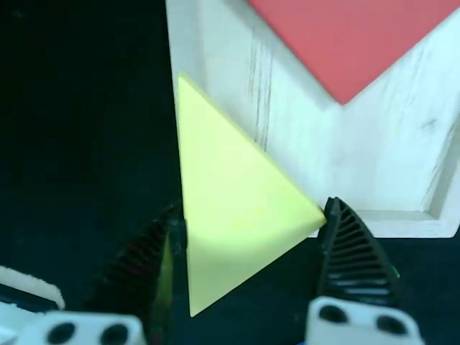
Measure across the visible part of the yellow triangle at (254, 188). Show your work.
Actual size ~ 4.0 cm
Edge pixels: (182, 194), (296, 186)
Size in pixels = sqrt((296 - 182)**2 + (194 - 186)**2) = 114 px
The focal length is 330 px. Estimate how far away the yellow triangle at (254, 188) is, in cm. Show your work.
Depth = focal length * actual size / size in pixels = 330 * 4.0 / 114 = 11.6 cm
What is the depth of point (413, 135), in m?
0.134
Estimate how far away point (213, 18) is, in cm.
11.2
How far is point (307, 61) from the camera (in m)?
0.114
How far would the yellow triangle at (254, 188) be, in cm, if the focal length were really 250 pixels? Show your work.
Depth = focal length * actual size / size in pixels = 250 * 4.0 / 114 = 8.8 cm
